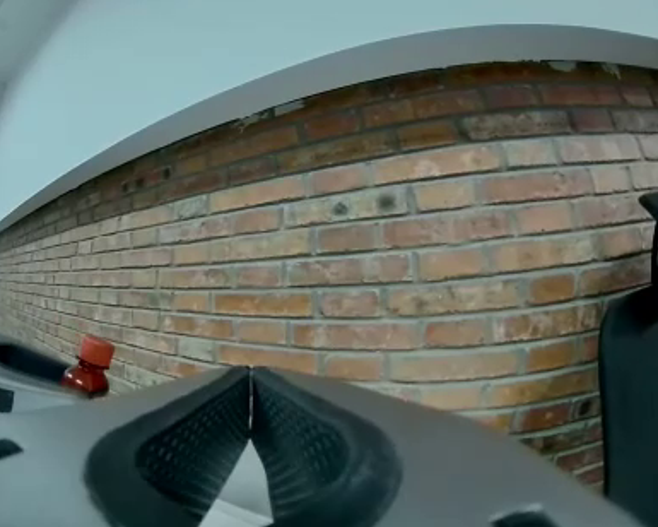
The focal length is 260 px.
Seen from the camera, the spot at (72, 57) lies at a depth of 498 mm.
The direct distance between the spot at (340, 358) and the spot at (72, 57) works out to 1413 mm.
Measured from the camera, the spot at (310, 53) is 331 mm away.
